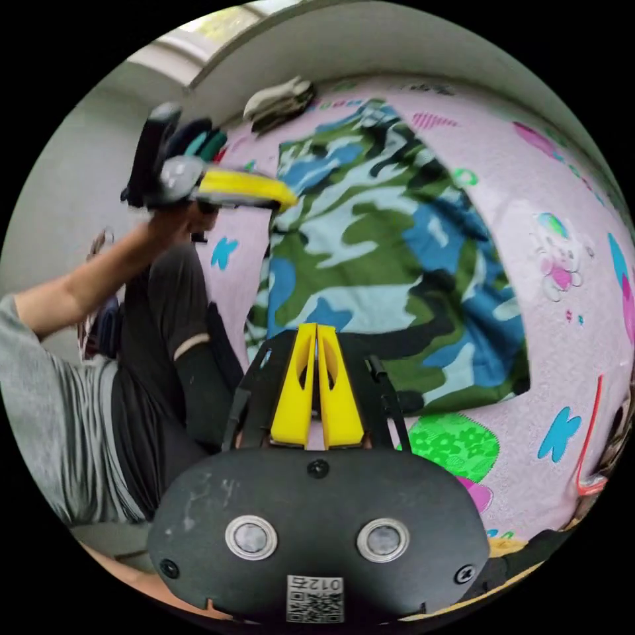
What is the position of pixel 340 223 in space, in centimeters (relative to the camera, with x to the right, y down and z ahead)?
(2.9, -13.0, 22.1)

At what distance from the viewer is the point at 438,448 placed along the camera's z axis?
0.553ft

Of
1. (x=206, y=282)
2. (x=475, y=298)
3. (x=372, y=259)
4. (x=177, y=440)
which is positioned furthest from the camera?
(x=206, y=282)

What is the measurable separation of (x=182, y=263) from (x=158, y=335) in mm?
152

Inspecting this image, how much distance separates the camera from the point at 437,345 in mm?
170

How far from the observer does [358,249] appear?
0.213 metres

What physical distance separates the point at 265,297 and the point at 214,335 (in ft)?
0.490

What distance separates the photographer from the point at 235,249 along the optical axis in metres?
0.373

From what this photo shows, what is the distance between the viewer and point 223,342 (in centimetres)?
31.7

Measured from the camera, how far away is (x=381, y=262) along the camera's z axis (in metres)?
0.205

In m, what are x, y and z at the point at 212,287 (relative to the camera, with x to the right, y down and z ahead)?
(-0.253, -0.084, 0.393)

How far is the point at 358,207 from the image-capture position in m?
0.217

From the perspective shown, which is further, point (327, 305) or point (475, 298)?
point (327, 305)

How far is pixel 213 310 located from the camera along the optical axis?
34.8cm

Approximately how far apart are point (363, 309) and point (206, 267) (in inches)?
16.91

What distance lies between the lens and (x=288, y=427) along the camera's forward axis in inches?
2.36

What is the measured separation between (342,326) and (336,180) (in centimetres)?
22.0

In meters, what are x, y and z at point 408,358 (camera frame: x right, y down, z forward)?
(0.095, 0.038, 0.181)

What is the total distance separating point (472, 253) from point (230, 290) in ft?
1.343

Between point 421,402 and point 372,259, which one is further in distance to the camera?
point 372,259

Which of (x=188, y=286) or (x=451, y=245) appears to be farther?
(x=188, y=286)

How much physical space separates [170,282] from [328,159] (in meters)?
0.362

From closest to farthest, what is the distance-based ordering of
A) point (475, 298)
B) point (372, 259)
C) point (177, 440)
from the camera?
point (475, 298)
point (372, 259)
point (177, 440)
